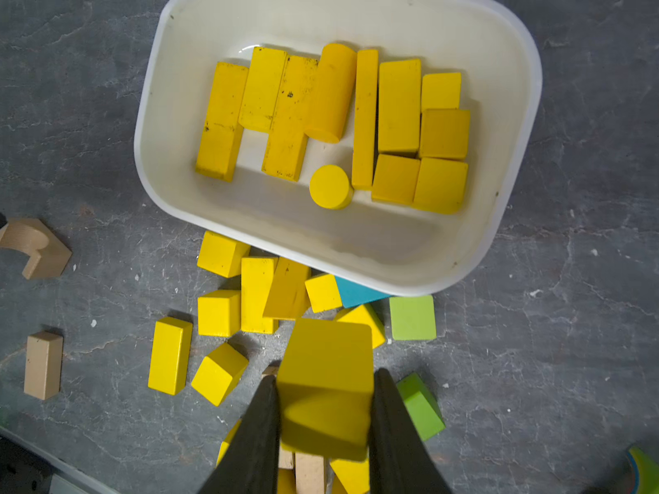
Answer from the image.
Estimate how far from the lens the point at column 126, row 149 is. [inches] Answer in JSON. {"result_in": 11}
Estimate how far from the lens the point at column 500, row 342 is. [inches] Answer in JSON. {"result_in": 9}
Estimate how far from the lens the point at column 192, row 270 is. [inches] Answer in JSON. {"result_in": 10}
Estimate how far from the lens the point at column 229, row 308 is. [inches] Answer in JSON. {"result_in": 9}
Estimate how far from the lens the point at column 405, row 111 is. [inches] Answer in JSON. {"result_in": 8}
